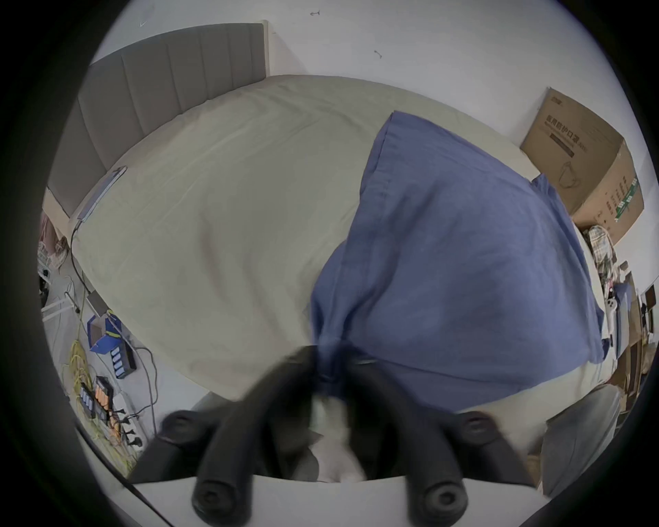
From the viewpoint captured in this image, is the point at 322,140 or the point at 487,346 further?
the point at 322,140

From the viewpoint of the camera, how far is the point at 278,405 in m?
0.07

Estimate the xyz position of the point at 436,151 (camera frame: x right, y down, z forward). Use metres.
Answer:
(0.203, -0.216, 0.295)

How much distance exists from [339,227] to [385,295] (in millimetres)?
68

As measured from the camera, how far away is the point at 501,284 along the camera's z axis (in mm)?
159

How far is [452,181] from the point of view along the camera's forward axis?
0.810 ft

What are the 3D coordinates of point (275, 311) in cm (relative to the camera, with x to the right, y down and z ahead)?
(-3.5, 3.1, 12.2)

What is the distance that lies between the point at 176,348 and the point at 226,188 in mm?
159

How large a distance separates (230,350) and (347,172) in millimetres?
201

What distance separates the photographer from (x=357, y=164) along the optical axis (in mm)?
210

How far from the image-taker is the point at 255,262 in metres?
0.14

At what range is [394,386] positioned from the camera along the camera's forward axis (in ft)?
0.25

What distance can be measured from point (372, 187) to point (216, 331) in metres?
0.20

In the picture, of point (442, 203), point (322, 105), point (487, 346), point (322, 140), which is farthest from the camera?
point (322, 105)

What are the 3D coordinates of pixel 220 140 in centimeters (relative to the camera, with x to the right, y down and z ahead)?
(-17.4, -19.8, 23.8)

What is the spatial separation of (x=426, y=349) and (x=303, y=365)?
9.9 centimetres

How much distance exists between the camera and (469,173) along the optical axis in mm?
271

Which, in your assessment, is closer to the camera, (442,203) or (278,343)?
(278,343)

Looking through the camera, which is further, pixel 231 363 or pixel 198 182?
pixel 198 182

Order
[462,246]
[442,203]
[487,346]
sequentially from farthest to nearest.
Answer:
[442,203] → [462,246] → [487,346]

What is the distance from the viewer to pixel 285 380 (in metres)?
0.08

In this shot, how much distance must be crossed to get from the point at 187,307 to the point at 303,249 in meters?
0.10

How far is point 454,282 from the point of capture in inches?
6.33
